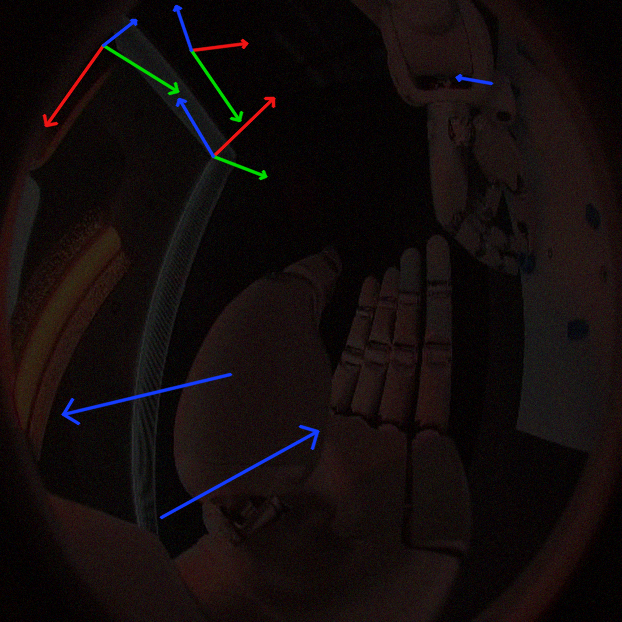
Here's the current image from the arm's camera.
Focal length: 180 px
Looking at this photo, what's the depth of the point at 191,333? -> The range from the camera to the point at 191,333 is 0.959 metres.
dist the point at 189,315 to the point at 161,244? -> Measured in 3D, the distance from the point at 189,315 to the point at 161,244 is 0.459 metres.
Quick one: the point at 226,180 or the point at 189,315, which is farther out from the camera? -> Between the point at 189,315 and the point at 226,180, the more distant from the lens is the point at 226,180.
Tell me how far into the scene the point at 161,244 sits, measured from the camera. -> The point at 161,244 has a depth from the camera of 0.898 metres.
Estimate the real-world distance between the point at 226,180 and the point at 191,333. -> The straight-line distance between the point at 226,180 and the point at 191,333 is 1.098 metres.
